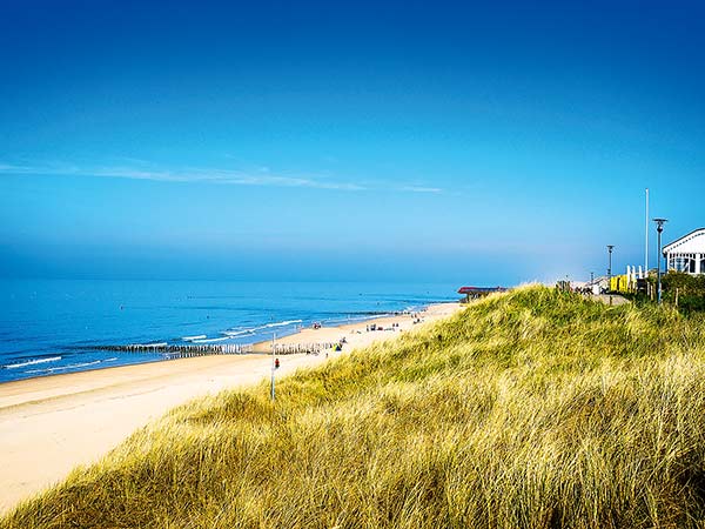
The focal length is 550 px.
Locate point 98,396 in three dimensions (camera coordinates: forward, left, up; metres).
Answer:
(19.33, 8.91, -4.63)

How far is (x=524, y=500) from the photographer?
336 centimetres

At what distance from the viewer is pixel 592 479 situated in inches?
135

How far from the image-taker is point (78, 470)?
17.3 ft

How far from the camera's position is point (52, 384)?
2306 centimetres

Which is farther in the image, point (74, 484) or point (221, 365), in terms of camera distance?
point (221, 365)

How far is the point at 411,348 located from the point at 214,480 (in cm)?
830

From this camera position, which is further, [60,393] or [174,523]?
[60,393]

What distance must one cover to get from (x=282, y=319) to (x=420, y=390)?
56501 mm

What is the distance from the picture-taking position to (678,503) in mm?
3207

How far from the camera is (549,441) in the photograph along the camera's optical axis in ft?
13.9

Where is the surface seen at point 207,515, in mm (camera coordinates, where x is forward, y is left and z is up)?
(3670, 965, -1669)

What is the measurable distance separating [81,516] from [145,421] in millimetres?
9802

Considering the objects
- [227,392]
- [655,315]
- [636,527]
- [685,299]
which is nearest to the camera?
[636,527]

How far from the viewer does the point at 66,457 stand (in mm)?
10211

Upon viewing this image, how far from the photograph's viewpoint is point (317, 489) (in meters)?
3.83

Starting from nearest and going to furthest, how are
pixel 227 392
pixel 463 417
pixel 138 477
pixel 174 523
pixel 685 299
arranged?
pixel 174 523 < pixel 138 477 < pixel 463 417 < pixel 227 392 < pixel 685 299

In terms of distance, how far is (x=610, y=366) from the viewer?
759cm

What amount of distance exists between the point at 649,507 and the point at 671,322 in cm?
1033

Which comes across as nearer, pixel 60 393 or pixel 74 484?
pixel 74 484

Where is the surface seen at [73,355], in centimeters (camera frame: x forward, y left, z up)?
(3412, 1726, -563)

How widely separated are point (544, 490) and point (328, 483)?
1.45m

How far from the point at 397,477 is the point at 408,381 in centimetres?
494
